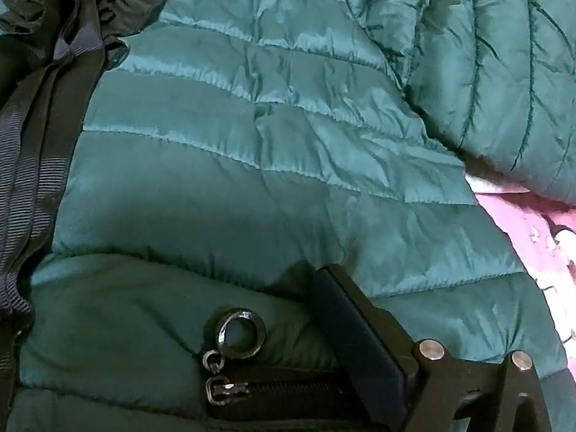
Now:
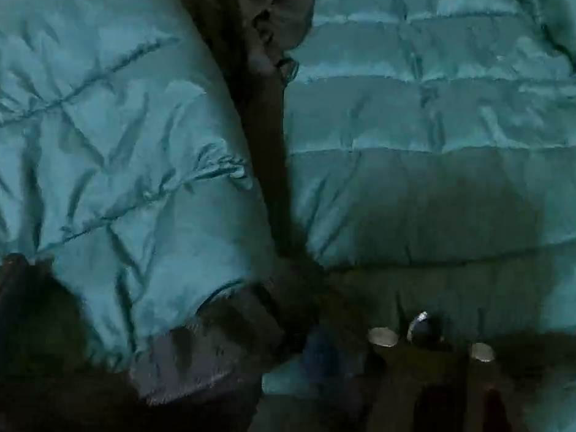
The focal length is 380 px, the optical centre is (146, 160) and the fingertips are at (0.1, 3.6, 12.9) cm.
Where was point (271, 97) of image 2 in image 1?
[87, 74]
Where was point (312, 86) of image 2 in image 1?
[135, 75]
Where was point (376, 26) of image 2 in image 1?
[224, 38]
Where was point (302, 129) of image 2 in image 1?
[110, 109]
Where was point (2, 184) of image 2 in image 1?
out of view
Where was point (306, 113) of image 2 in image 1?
[119, 96]
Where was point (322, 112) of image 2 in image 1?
[137, 99]
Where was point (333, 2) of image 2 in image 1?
[187, 3]
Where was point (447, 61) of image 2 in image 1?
[290, 89]
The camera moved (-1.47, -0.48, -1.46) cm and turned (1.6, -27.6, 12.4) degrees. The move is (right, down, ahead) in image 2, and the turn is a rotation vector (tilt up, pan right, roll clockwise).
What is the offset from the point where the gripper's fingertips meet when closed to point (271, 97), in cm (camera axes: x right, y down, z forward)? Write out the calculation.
Same point in image 1: (87, 74)
Lens distortion: too large to triangulate
Estimated depth: about 16.9 cm
Right of the camera: about 5.9 cm
Down from the camera: about -2.9 cm
Offset = (right, down, depth) - fingertips = (5.9, -2.9, 16.9) - (0.1, 3.6, 12.9) = (5.8, -6.5, 4.0) cm
Is that point where the fingertips would close? no
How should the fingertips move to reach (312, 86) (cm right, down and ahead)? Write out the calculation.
Same point in image 1: (135, 75)
Lens distortion: too large to triangulate
Estimated depth: about 16.4 cm
Right of the camera: about 7.8 cm
Down from the camera: about -3.5 cm
Offset = (right, down, depth) - fingertips = (7.8, -3.5, 16.4) - (0.1, 3.6, 12.9) = (7.7, -7.1, 3.5) cm
Is that point where the fingertips would close? no
